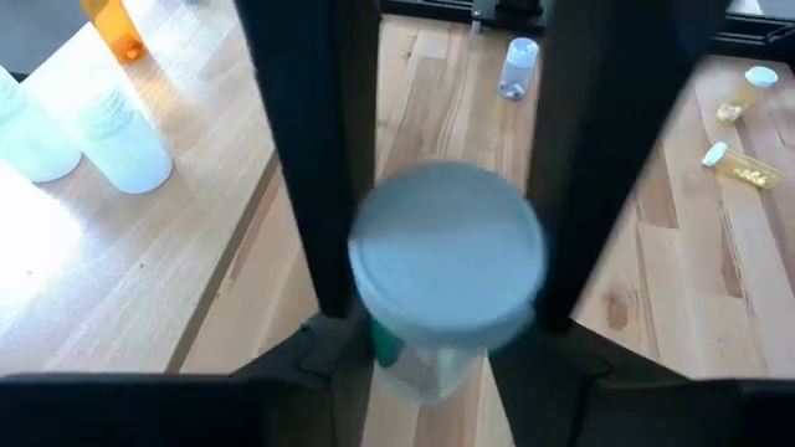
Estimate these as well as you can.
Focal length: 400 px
If a hook dragged the orange bottle at (114, 36) horizontally until it reached the nearer side edge of the picture, would it move left or right?
left

Cutting the photo along a vertical line between the orange bottle at (114, 36) and the white cap at (449, 253), which half, left or right, would the orange bottle at (114, 36) end up in?
left

A helper must lay a rope straight from the camera to one object. Which requires the longest rope, the orange bottle at (114, 36) or the white cap at (449, 253)?
the orange bottle

Suppose the white cap at (449, 253) were placed in the orange bottle at (114, 36)'s spot. Would it appear smaller in the camera image than it does now?
yes

